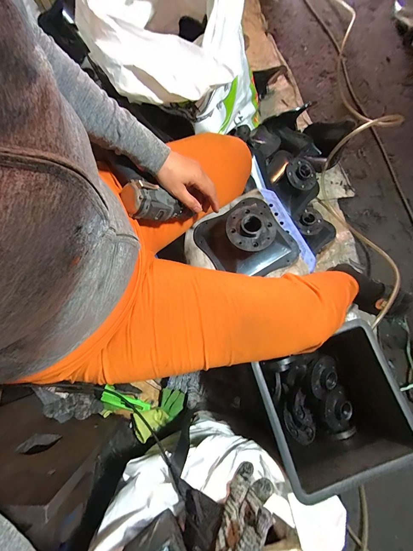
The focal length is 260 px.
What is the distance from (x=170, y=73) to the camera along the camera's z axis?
0.52 metres

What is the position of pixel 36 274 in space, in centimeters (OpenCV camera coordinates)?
(-13.2, -0.1, 20.2)

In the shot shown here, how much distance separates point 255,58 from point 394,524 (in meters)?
1.78

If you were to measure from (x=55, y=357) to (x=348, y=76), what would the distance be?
1.45m

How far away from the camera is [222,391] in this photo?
0.72 metres

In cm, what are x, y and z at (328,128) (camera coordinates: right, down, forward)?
(43.7, -52.4, 92.8)

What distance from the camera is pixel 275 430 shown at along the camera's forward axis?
47.8 centimetres

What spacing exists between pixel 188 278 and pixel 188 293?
0.104ft

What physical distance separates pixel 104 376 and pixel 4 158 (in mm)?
334

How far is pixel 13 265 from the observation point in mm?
178

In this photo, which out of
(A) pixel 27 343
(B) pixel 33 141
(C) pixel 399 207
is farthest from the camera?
(C) pixel 399 207

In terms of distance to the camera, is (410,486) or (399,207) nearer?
(410,486)

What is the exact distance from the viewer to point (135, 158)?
16.45 inches

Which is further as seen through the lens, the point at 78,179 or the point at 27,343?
the point at 27,343

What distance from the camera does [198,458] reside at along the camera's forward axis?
50.5 centimetres

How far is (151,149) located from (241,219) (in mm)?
206

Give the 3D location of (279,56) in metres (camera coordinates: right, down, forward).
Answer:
(0.325, -0.974, 1.154)

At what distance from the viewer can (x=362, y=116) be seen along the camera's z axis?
3.426 feet

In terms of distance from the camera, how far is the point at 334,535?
447mm

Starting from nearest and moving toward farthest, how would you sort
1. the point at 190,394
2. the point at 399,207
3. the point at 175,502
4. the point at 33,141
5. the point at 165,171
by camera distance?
the point at 33,141
the point at 165,171
the point at 175,502
the point at 190,394
the point at 399,207

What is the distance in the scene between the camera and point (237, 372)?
722 millimetres

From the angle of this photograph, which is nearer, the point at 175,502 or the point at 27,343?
the point at 27,343

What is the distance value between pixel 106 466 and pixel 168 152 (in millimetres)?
757
